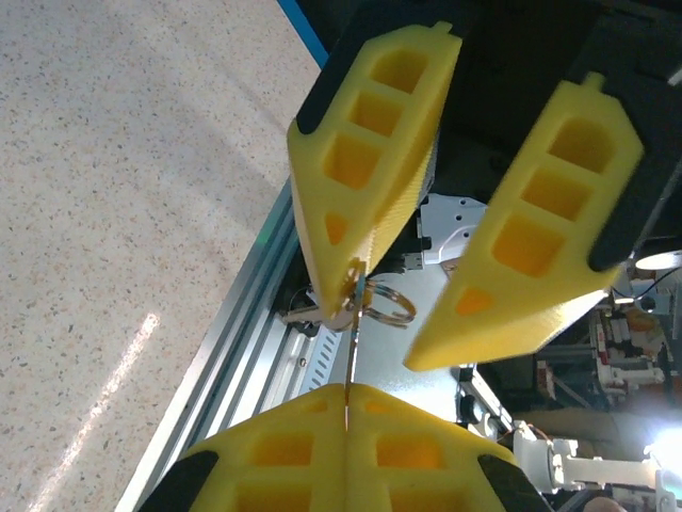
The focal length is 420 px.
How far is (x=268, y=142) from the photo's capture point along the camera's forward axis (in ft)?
1.584

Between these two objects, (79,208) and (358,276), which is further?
(79,208)

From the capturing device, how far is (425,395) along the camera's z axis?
701mm

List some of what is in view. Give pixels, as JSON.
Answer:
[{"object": "key ring", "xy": [392, 304]}]

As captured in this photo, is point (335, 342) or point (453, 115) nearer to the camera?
point (453, 115)

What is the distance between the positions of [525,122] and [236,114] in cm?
39.1

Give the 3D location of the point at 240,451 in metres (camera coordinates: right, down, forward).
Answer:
(-0.016, 0.030, 0.064)

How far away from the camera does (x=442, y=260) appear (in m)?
0.413

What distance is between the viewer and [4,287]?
0.849 feet

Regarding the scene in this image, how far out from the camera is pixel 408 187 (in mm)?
97

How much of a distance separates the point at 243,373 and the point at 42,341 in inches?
6.82

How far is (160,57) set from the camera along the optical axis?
383 mm

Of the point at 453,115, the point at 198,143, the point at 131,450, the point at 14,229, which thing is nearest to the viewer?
the point at 453,115

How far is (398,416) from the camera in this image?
0.074 metres

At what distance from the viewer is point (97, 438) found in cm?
28.5

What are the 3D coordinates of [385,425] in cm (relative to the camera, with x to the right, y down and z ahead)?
(0.8, 2.9, 7.2)

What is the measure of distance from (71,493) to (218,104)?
1.171 feet

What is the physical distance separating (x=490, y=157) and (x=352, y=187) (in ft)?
0.196
